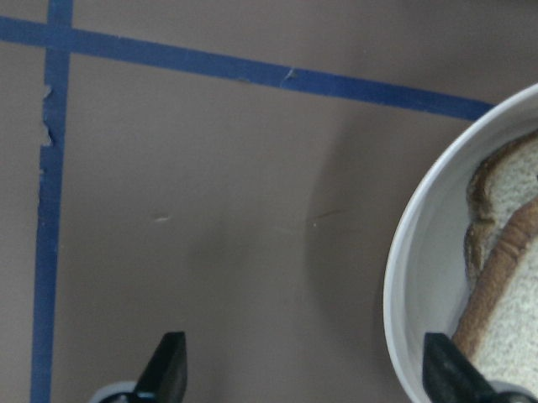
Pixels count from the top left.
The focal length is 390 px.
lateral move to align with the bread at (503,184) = Right 9 centimeters
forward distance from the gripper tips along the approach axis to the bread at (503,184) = 3 centimeters
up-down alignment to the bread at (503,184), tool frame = Up 6 centimeters
